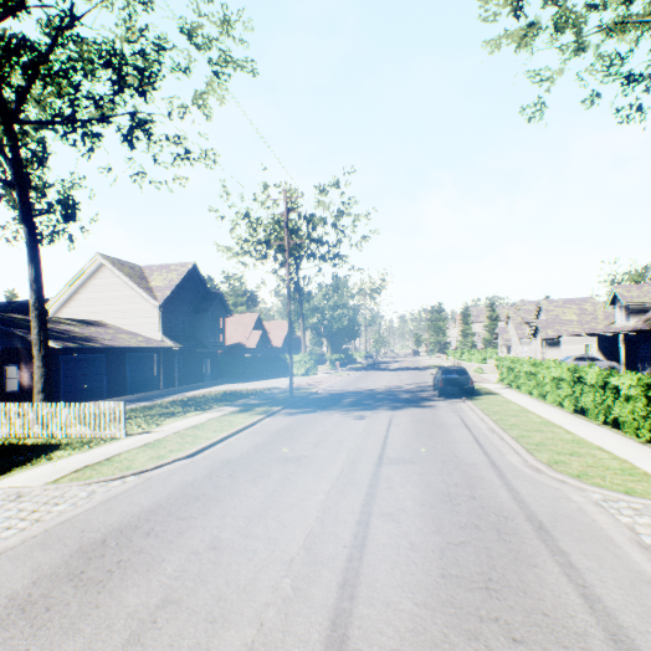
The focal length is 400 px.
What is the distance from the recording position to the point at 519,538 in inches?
219

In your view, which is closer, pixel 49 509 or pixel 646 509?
pixel 646 509

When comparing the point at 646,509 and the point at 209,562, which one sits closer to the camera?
the point at 209,562

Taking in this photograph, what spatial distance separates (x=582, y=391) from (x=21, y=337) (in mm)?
27993

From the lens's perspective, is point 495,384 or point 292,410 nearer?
point 292,410

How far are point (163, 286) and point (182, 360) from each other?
661cm

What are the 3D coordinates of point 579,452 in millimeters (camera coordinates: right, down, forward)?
(6283, 3168, 9482)

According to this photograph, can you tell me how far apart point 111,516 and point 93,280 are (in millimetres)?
31769

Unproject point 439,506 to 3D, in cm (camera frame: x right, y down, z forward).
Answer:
(203, 323, 684)

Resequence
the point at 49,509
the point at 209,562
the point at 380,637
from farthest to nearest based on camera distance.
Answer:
the point at 49,509 → the point at 209,562 → the point at 380,637

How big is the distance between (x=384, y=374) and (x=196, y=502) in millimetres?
34079

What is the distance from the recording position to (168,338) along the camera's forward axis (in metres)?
32.8

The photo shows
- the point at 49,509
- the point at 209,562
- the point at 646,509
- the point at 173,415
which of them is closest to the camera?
the point at 209,562

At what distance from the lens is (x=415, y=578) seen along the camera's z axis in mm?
4712

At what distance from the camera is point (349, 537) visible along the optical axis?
5853mm

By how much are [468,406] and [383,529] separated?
13214 millimetres

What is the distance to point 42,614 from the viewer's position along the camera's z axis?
4.38 m

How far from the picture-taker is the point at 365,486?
8016 millimetres

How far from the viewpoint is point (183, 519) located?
6.76 meters

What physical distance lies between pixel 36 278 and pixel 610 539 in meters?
19.4

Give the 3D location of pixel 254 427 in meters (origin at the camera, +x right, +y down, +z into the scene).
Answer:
(-2.67, 3.91, 14.89)

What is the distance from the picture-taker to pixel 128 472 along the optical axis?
938 centimetres

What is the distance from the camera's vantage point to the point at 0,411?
48.2 feet
